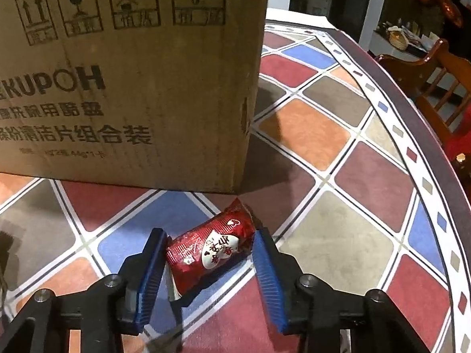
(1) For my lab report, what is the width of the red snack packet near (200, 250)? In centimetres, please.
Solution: 2.3
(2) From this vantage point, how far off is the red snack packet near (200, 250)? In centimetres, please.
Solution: 11.0
